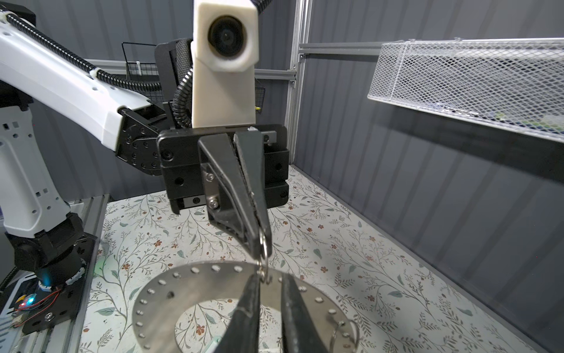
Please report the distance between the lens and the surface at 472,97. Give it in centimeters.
32.8 centimeters
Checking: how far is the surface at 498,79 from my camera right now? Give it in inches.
12.1 inches
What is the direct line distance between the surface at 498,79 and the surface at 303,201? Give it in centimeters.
52.4 centimeters
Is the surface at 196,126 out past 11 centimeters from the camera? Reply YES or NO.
YES
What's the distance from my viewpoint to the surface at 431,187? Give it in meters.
0.498 meters
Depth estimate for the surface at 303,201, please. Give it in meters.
0.711 meters
